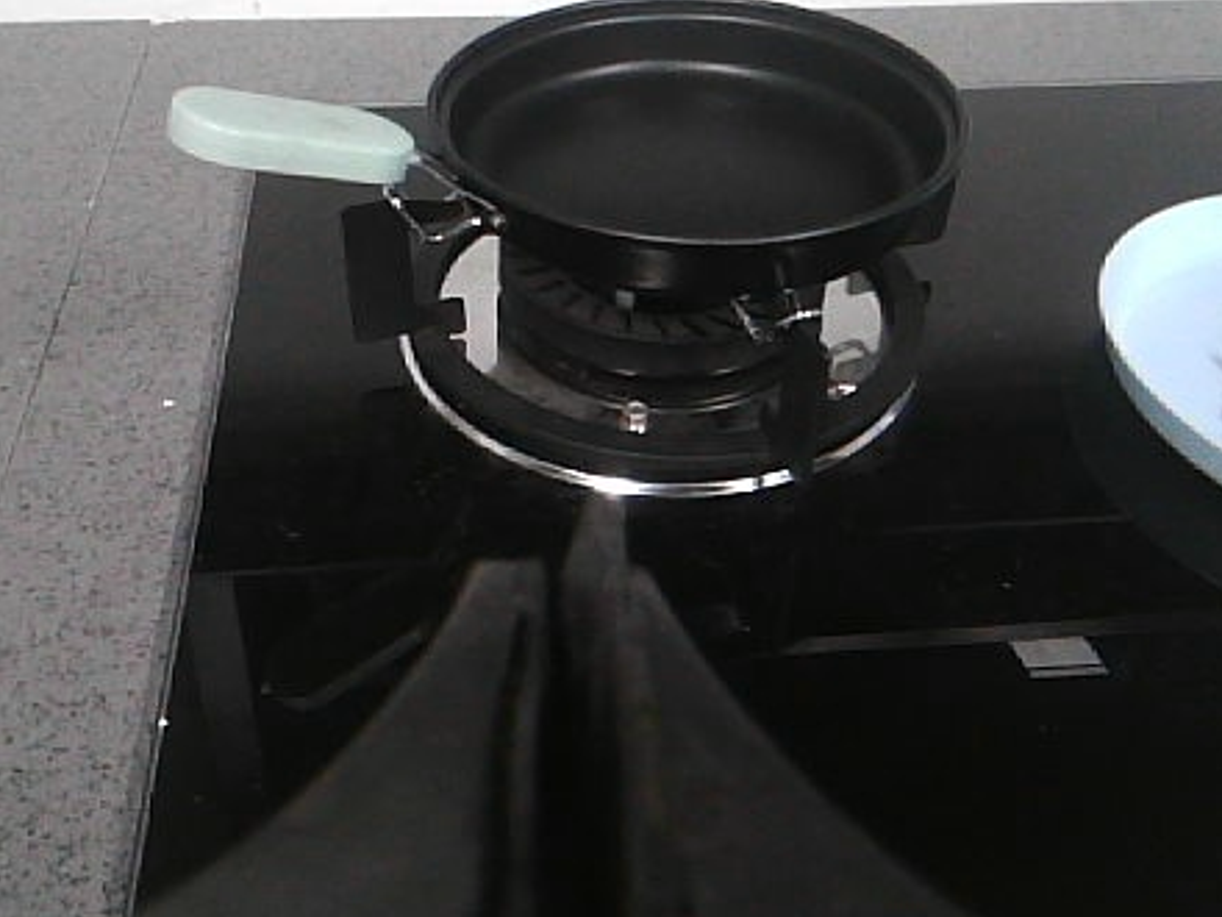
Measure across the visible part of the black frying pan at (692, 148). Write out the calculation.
Physical span ≈ 21.9 cm
Edge pixels: (184, 148), (959, 148)
Span in pixels = 959 - 184 = 775 px
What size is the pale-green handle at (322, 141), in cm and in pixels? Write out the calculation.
Physical span ≈ 6.2 cm
Edge pixels: (171, 119), (413, 155)
Span in pixels = √((413 - 171)² + (155 - 119)²) = 245 px
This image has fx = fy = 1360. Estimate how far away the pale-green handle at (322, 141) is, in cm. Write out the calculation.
Depth = focal length · physical span / span in pixels = 1360 · 6.2 / 245 = 34.4 cm
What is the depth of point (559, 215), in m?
0.363
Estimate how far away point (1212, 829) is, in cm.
32.2
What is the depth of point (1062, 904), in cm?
30.6
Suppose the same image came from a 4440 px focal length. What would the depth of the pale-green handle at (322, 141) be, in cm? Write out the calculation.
Depth = focal length · physical span / span in pixels = 4440 · 6.2 / 245 = 112.4 cm
